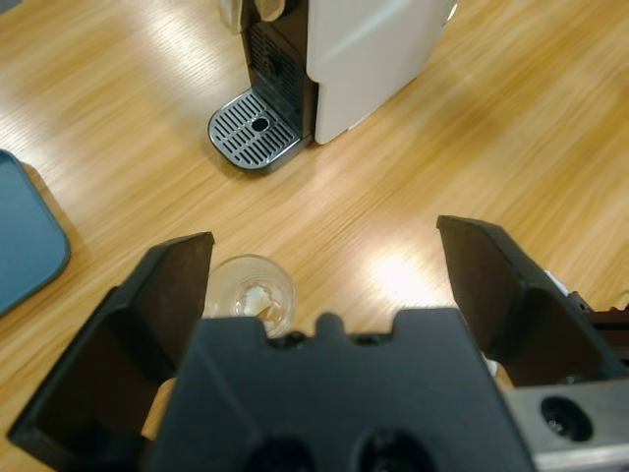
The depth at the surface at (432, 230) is 331 mm.
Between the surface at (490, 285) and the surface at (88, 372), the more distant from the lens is the surface at (490, 285).
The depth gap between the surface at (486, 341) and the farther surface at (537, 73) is 309 mm.
